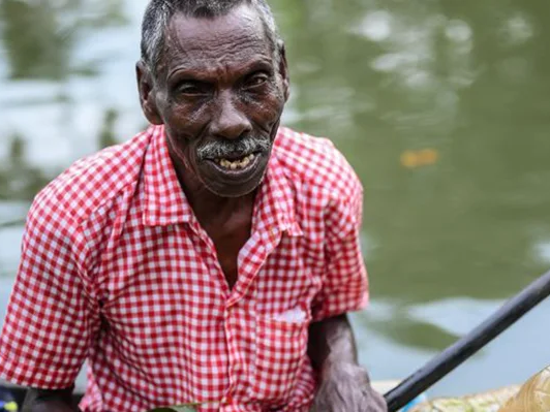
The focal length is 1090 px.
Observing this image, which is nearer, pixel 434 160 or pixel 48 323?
pixel 48 323

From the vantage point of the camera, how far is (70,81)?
22.8 feet

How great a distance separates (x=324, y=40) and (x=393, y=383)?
14.7ft

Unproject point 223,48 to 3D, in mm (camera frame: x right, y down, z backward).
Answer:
(-100, -310, -2146)

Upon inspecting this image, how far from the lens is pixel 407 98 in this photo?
243 inches

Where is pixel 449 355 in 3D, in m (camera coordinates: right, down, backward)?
(0.39, 0.34, -2.45)

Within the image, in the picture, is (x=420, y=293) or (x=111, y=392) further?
(x=420, y=293)

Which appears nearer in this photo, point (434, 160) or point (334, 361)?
point (334, 361)

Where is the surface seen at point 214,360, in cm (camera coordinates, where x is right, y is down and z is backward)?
(-13, 34, -242)

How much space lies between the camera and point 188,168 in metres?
2.31

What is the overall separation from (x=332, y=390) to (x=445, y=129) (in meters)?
3.38

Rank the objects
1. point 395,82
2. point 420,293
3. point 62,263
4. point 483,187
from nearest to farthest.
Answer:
point 62,263, point 420,293, point 483,187, point 395,82

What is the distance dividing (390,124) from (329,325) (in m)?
3.26

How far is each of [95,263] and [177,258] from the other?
0.18 meters

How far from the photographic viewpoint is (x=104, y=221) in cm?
233

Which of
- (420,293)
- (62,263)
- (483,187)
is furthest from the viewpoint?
(483,187)

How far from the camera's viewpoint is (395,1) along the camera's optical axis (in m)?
8.03

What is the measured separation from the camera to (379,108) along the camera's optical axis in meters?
6.04

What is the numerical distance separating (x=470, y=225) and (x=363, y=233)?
1.52ft

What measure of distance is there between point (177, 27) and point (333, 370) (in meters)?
0.86

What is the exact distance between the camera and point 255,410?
8.23 feet

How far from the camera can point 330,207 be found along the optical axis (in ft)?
8.03

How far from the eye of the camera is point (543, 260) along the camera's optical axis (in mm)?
4306
